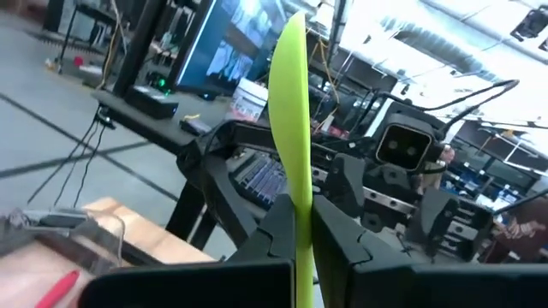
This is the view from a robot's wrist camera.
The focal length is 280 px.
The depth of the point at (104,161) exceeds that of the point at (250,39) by 1.35 m.
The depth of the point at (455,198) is 0.25 m.
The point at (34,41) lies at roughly 4.43 m from the camera.
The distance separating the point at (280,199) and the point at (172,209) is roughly 2.26 m.
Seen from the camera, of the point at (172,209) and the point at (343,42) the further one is the point at (343,42).
